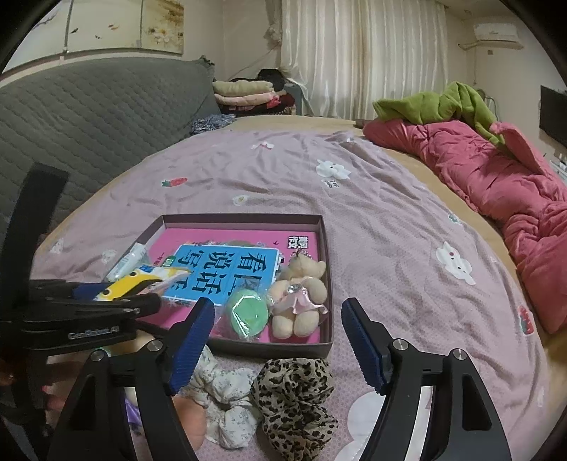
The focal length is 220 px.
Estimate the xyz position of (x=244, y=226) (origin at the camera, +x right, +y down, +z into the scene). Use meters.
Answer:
(-0.062, -0.029, 0.375)

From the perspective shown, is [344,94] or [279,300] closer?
[279,300]

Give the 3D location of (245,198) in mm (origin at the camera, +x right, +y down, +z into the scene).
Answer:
(-73, -95, 452)

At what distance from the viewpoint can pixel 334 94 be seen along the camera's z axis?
218.0cm

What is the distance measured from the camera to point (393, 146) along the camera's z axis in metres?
0.830

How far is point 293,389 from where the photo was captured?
0.132 metres

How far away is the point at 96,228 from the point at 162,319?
1.125 ft

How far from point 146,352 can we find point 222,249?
0.273 meters

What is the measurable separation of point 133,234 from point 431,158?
38.75 inches

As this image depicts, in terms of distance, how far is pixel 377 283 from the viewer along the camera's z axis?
0.267 meters

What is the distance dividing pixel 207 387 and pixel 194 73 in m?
1.775

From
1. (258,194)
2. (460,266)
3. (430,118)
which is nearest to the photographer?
(460,266)

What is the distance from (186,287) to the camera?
0.886ft

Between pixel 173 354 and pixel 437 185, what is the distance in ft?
2.526

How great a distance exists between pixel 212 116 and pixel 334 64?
5.700ft

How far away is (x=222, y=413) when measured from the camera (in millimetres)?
148

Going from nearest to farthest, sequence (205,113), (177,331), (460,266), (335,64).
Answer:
(177,331)
(460,266)
(205,113)
(335,64)

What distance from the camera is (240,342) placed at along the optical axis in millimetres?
177

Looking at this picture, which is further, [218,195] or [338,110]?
[338,110]

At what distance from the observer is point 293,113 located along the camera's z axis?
187.0 cm

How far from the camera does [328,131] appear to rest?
102.1 cm

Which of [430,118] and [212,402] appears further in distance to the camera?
[430,118]

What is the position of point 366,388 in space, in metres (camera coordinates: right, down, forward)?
(0.082, 0.137, 0.162)
